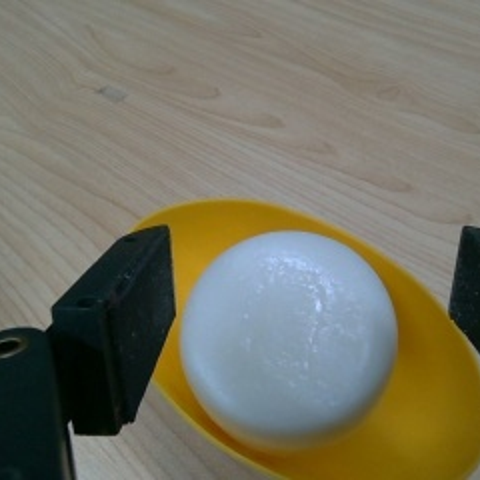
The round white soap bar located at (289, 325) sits 12.3 cm from the camera.
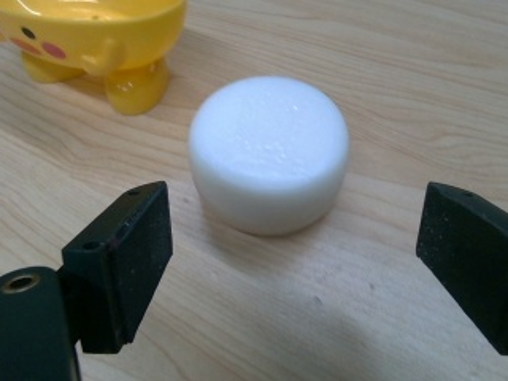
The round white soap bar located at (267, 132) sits 13.1 cm from the camera.
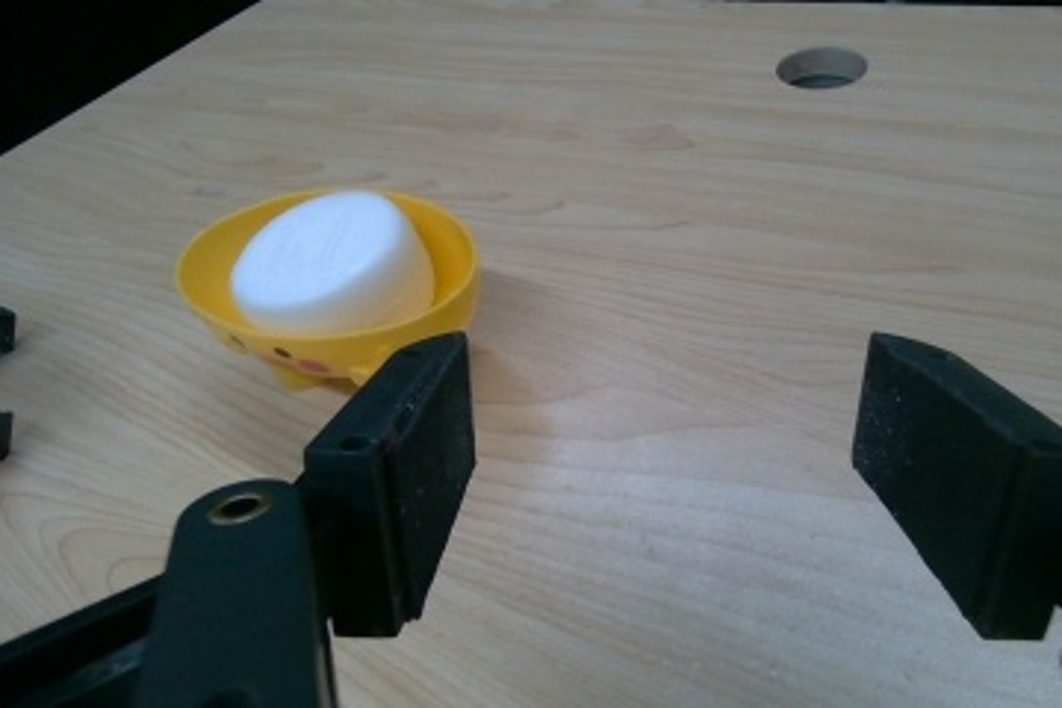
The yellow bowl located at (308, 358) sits 20.7 cm from the camera.
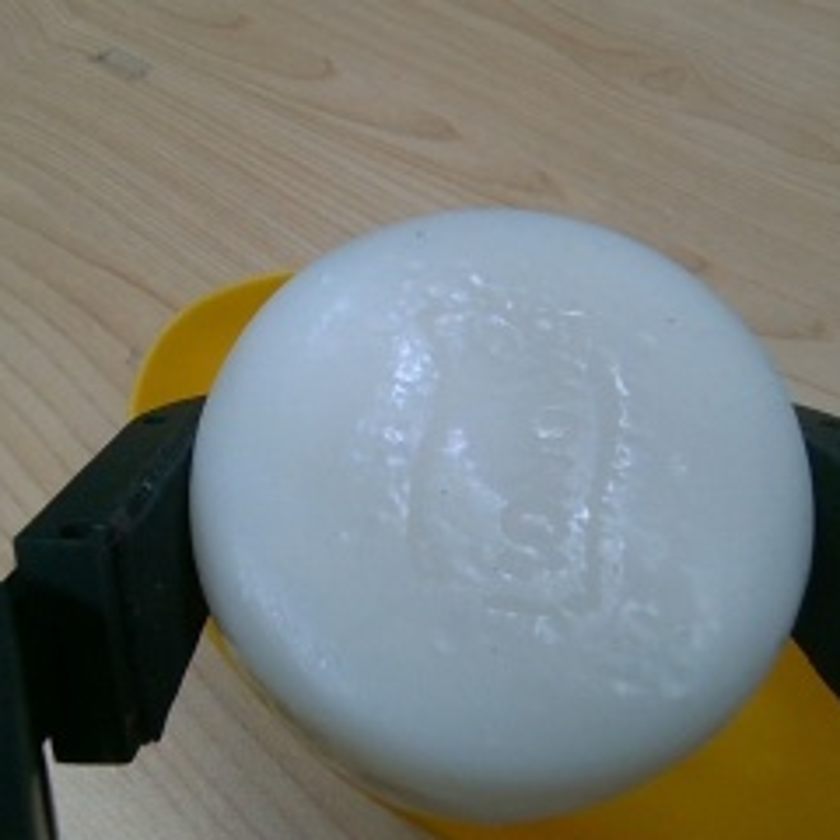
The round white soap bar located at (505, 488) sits 7.3 cm from the camera.
